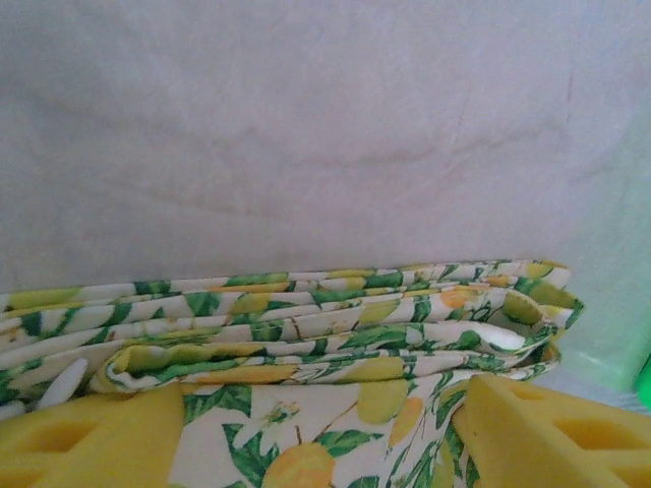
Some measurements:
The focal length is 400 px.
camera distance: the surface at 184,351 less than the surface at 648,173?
Yes.
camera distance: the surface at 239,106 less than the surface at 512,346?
Yes.
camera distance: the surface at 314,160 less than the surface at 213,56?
No.
